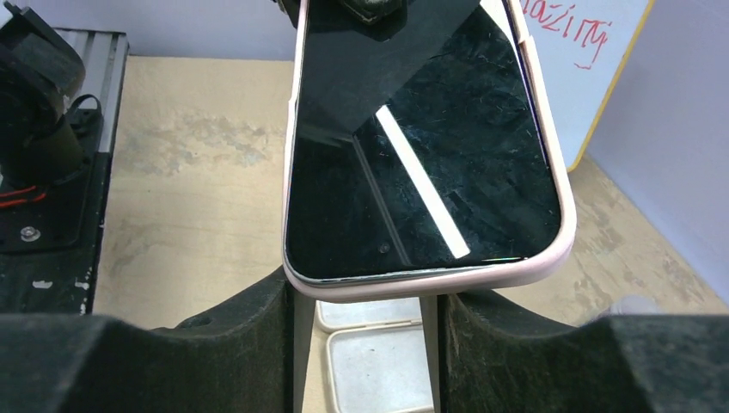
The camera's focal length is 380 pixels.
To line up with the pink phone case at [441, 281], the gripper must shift right.
